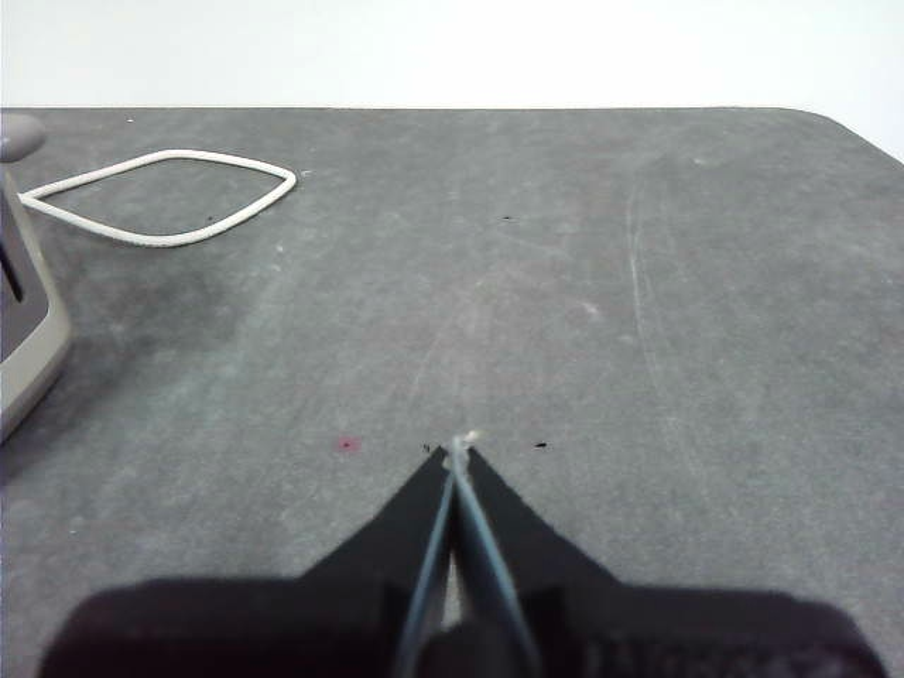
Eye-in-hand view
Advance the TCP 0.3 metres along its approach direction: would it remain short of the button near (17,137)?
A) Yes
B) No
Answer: B) No
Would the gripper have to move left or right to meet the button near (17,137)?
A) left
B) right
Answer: A) left
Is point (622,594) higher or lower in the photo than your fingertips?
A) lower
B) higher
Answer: A) lower
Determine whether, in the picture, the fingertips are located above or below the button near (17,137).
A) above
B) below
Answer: B) below
